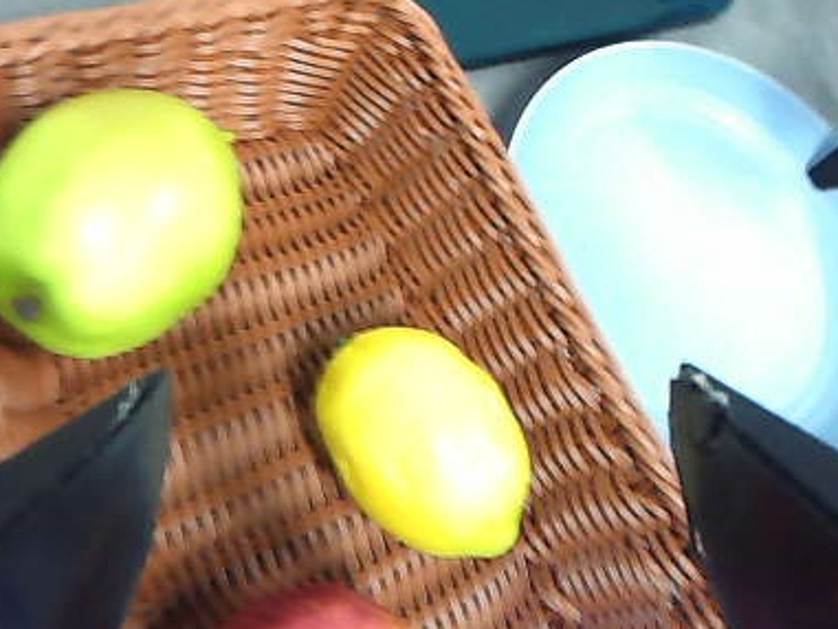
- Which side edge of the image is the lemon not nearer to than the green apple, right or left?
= left
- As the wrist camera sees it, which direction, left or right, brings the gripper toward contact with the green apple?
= left
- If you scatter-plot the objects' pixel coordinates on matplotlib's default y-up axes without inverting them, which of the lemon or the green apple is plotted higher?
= the lemon
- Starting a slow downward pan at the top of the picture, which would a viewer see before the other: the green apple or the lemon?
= the green apple
